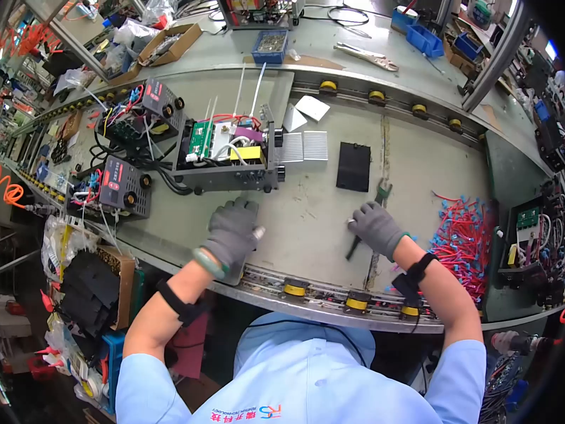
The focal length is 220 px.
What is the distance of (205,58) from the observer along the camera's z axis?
61.6 centimetres

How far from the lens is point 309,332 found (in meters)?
0.457

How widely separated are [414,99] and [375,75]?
141 mm

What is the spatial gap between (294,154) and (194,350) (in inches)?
37.35

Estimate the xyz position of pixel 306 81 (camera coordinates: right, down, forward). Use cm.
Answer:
(7.9, -38.5, 55.8)

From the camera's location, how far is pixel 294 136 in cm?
56.0

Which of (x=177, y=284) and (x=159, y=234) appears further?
(x=159, y=234)

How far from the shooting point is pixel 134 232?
0.485 m

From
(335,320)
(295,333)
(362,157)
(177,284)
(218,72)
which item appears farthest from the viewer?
(218,72)

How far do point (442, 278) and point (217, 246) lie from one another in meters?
0.396

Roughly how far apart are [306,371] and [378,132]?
59.4cm

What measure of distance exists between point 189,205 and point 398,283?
503 millimetres

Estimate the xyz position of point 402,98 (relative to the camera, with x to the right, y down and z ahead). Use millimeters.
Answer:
(379, -339, 524)

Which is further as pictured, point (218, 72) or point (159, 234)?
point (218, 72)

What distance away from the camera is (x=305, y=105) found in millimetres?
567

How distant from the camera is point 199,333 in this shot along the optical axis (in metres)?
0.800

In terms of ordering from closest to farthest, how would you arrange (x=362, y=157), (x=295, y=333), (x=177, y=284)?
(x=177, y=284), (x=295, y=333), (x=362, y=157)

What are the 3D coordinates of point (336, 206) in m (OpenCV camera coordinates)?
(0.135, -0.013, 0.525)

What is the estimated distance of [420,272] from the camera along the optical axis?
320 mm

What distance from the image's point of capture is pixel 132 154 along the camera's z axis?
513mm

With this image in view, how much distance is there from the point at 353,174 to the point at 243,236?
0.319 m

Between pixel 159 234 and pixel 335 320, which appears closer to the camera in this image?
pixel 335 320

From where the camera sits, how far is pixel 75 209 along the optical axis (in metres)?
0.373
